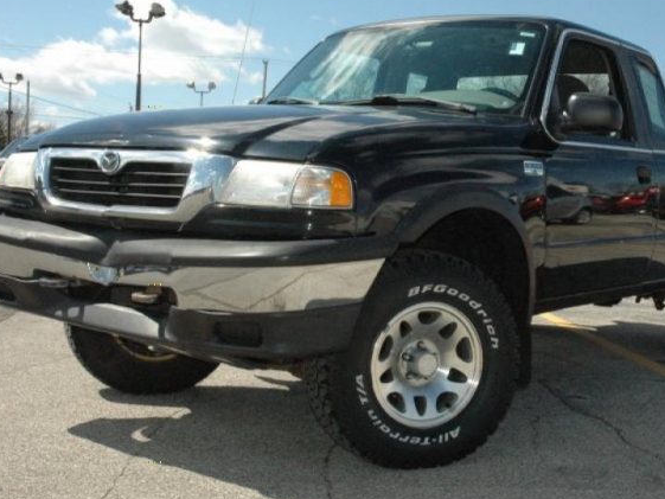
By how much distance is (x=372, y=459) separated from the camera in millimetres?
3349

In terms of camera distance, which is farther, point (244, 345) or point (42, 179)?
point (42, 179)

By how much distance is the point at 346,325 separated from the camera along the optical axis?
312cm

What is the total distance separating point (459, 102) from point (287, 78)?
1287 mm

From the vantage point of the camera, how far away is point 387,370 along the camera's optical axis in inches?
134

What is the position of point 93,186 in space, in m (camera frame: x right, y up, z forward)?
(-0.92, 0.24, 3.49)

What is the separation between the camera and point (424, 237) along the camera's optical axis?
3646 millimetres

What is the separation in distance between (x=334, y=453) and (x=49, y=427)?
1280mm

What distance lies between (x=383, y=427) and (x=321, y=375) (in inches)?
12.7

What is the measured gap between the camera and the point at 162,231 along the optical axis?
127 inches

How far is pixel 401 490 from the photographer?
326cm

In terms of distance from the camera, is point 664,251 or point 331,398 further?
point 664,251

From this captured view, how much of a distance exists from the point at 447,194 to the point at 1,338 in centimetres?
375

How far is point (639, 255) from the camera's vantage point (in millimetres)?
4802

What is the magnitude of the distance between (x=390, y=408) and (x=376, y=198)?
2.64 feet

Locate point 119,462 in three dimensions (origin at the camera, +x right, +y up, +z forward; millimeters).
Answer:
(-829, -831, 3550)

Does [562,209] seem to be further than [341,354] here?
Yes

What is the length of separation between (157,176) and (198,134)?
213 millimetres

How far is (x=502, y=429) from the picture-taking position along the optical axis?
411 cm

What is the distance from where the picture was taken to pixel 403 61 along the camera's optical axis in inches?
182

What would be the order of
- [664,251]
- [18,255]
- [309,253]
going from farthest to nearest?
[664,251], [18,255], [309,253]

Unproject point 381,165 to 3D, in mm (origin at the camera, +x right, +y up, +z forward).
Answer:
(177, 306, 3218)

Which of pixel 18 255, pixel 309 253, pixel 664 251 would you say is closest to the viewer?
pixel 309 253
